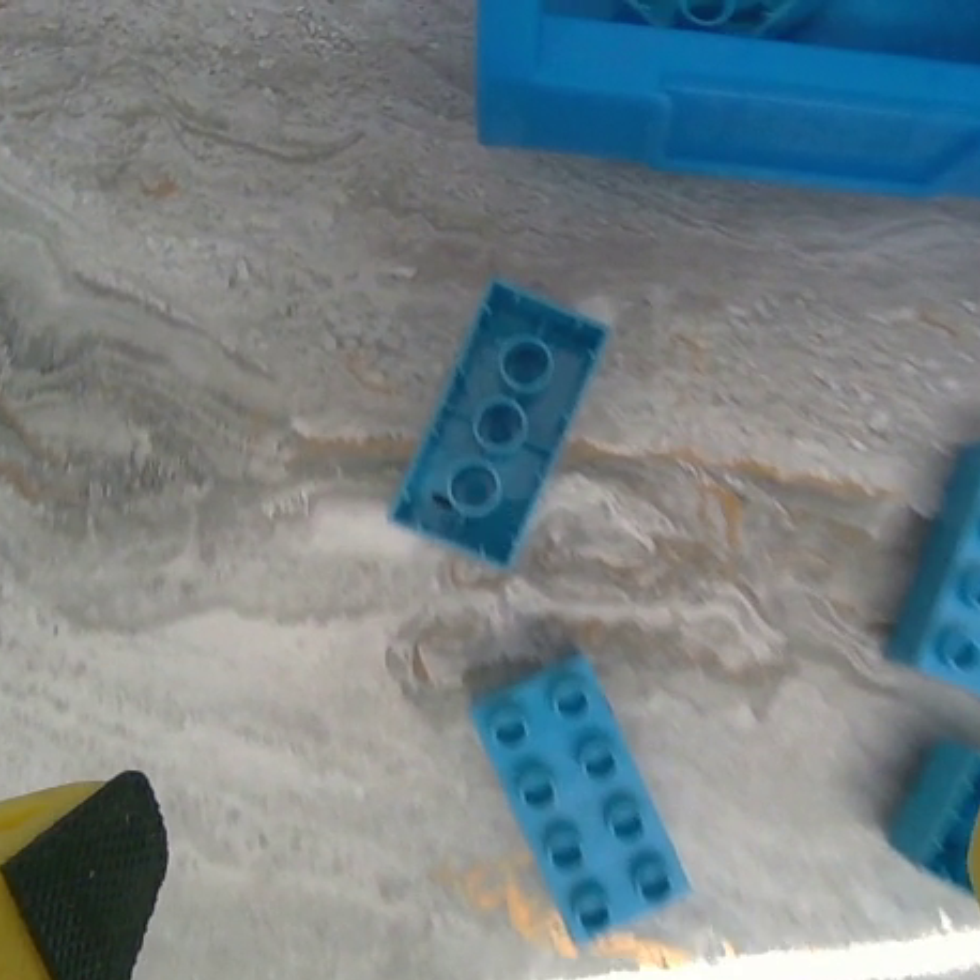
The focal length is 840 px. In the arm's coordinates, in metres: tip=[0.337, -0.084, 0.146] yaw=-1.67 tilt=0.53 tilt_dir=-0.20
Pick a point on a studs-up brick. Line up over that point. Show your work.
Studs-up brick: pixel (580, 799)
Going straight down, the gripper lands at: (532, 696)
Gap right in the picture ≈ 0.012 m
Gap up in the picture ≈ -0.025 m
Picture right, in the arm's axes = (cos(yaw), sin(yaw)) = (cos(-1.67), sin(-1.67)) = (-0.099, -0.995)
Picture up, in the arm's axes = (-sin(yaw), cos(yaw)) = (0.995, -0.099)
Move = gap right * picture right + gap up * picture up = 0.012 * (-0.099, -0.995) + (-0.025) * (0.995, -0.099) = (-0.026, -0.009) m
Goal = tip + move = (0.337, -0.084) + (-0.026, -0.009) = (0.311, -0.093) m
Length of the move = sqrt((-0.026)^2 + (-0.009)^2) = 0.028 m
Already lined up (within 0.02 m)? 0.028 >= 0.02, so no
